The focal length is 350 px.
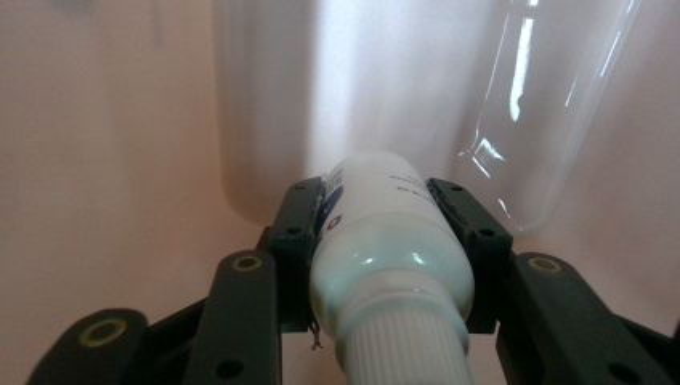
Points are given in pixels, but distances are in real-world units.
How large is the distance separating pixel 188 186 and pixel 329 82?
0.07 metres

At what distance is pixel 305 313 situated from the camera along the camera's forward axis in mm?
77

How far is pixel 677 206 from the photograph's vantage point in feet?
0.39

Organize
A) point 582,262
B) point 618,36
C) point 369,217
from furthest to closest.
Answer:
point 582,262 → point 618,36 → point 369,217

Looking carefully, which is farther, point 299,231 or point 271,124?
point 271,124

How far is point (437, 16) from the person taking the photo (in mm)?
119

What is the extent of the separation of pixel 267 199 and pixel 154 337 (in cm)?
9.2

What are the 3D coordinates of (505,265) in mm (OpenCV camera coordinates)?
(36, 16, 74)

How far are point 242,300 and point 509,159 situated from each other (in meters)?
0.12

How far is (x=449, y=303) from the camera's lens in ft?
0.20

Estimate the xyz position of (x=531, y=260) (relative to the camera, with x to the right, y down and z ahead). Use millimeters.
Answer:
(40, 14, 71)

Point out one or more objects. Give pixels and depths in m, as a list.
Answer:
- white bottle (385,241): 0.066 m

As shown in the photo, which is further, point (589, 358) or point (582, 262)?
point (582, 262)

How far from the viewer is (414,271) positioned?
0.211ft

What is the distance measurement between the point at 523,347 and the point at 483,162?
0.09 metres

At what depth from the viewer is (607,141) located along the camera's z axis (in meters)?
0.13

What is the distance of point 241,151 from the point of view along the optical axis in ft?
0.47

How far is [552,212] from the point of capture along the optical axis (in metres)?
0.15
